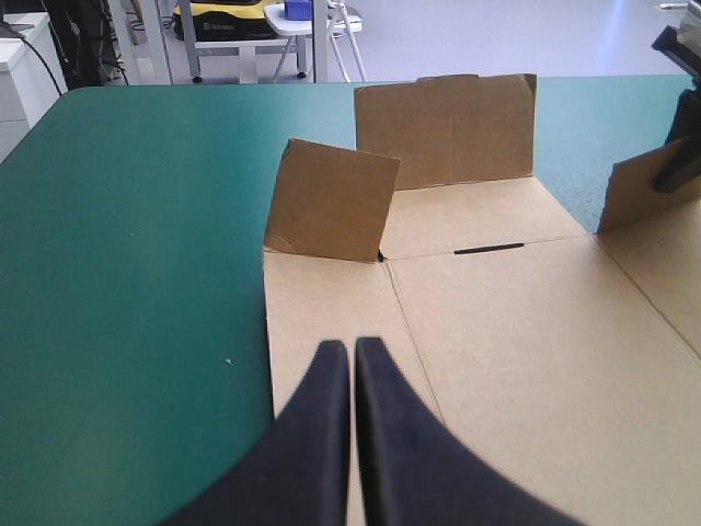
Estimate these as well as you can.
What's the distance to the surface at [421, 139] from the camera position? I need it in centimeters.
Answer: ~50.6 cm
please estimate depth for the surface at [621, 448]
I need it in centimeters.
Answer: ~31.0 cm
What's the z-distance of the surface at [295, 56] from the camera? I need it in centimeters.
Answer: ~314.2 cm
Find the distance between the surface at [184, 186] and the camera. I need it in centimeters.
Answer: ~52.8 cm
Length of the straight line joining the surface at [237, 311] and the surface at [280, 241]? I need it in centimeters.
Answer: ~6.4 cm
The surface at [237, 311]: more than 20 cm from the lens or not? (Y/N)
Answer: Y
